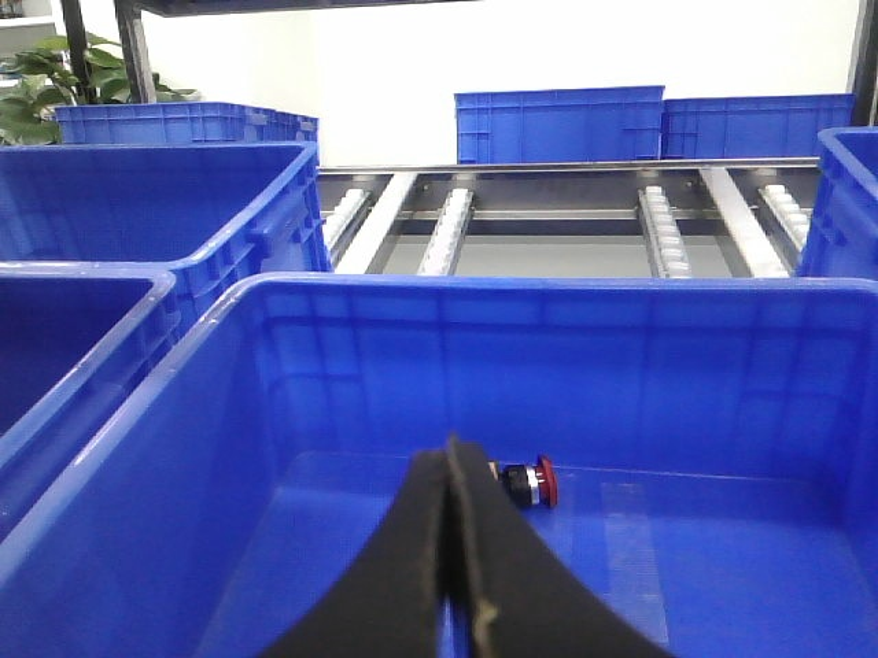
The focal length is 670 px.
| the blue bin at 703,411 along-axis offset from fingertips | 13 in. |
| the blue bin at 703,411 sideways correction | Right 7 in. |
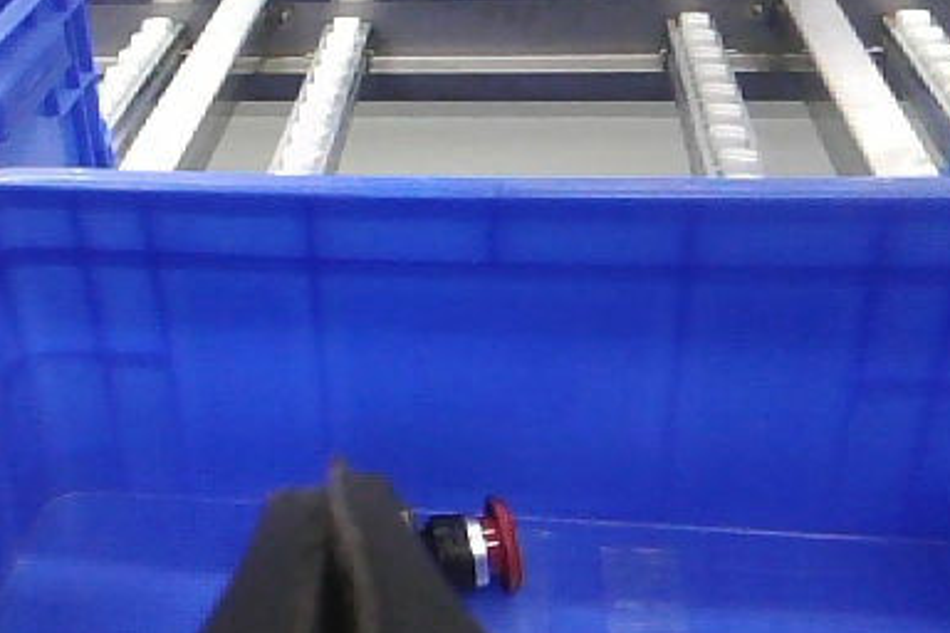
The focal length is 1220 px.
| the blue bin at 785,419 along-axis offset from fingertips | 13 in. |
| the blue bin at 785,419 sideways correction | Right 7 in. |
